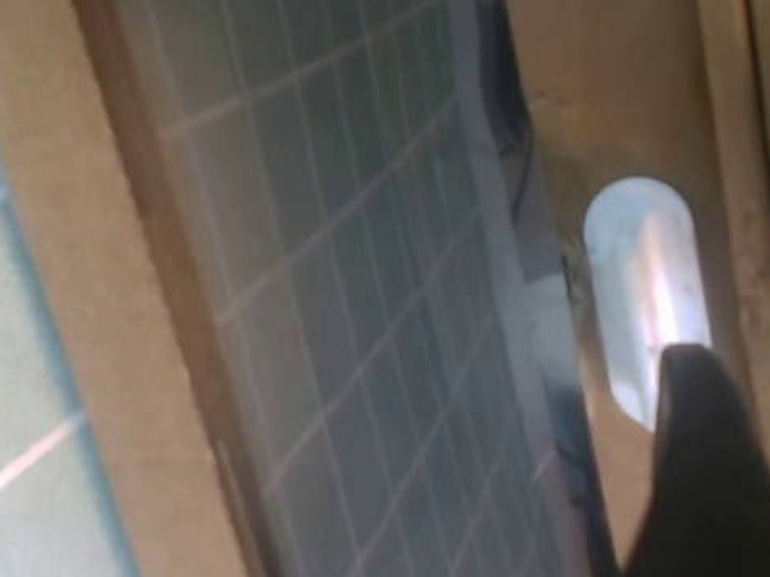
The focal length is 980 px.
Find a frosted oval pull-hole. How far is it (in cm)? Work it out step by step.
Position in the image: (639, 268)
Opposite edges: (595, 310), (703, 292)
Size in pixels = sqrt((703 - 595)^2 + (310 - 292)^2) = 109 px
True size ≈ 1.6 cm
Depth = focal length * true size / size in pixels = 980 * 1.6 / 109 = 14.4 cm
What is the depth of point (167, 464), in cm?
19.6
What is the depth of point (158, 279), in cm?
18.2
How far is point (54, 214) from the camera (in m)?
0.184
